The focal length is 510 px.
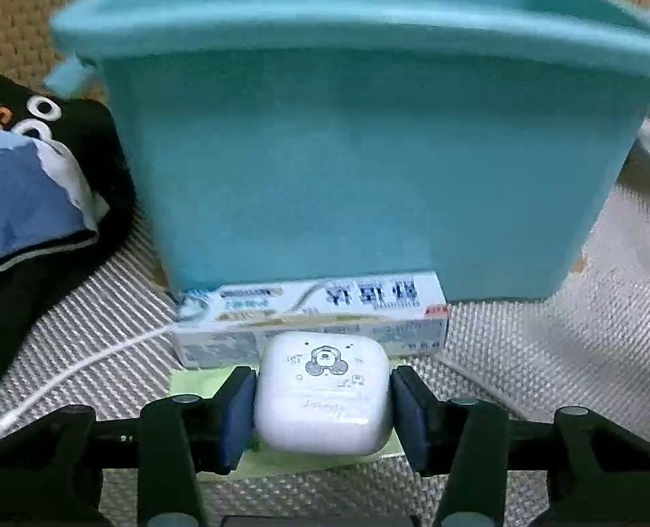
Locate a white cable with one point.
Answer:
(65, 373)

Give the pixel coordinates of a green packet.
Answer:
(207,385)

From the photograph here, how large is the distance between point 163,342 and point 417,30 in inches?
7.14

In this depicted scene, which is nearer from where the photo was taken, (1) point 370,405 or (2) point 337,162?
(1) point 370,405

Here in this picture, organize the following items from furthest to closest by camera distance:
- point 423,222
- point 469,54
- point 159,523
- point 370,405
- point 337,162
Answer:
point 423,222 > point 337,162 > point 469,54 > point 370,405 > point 159,523

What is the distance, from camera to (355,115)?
175mm

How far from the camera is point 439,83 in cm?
16.6

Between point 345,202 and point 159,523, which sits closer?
point 159,523

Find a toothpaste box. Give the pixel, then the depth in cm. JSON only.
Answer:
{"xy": [312, 319], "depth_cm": 21.7}

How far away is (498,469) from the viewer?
7.2cm

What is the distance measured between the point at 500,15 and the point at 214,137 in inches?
4.30

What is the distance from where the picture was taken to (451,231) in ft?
0.719

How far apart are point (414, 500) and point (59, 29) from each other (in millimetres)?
211

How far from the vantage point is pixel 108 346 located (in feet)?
0.769

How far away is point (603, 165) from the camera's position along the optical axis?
0.648 feet

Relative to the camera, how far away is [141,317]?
0.250 metres

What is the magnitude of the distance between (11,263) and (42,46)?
23.8 centimetres

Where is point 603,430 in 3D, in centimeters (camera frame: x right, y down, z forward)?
(5.0, 3.0, 7.7)

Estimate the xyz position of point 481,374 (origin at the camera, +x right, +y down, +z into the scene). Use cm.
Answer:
(7.3, 5.2, 22.3)

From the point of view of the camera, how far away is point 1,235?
233 millimetres

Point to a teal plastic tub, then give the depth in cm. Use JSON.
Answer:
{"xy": [369, 155], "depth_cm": 18.8}
